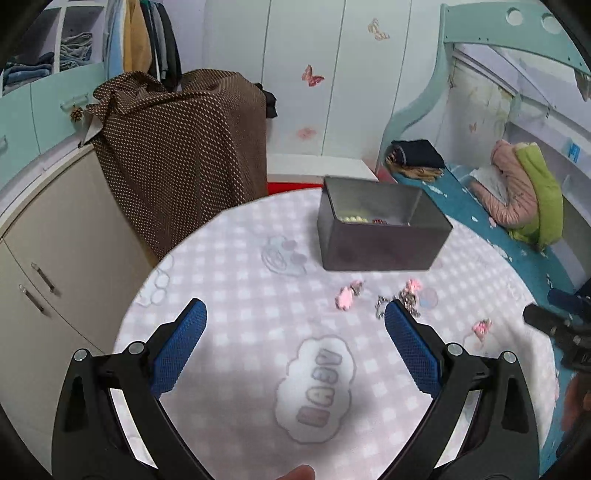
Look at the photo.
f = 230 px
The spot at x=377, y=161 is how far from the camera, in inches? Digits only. 54.5
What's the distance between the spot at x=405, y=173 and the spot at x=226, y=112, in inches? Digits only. 39.5
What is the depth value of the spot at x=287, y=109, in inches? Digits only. 45.4
